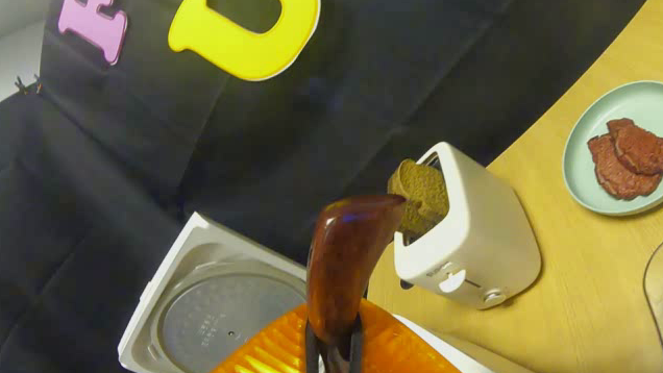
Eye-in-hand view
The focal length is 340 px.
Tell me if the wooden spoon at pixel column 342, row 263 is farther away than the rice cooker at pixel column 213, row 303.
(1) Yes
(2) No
2
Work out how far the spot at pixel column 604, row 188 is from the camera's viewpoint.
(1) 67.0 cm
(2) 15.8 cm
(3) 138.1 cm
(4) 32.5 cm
4
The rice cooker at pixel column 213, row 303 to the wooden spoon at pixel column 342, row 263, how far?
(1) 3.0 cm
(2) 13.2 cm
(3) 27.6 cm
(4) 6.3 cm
3
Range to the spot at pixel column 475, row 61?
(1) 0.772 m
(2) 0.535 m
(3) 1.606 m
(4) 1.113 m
2
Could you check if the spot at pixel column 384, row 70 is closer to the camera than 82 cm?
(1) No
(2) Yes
2
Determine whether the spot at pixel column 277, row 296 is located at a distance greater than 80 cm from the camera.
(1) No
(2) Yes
1
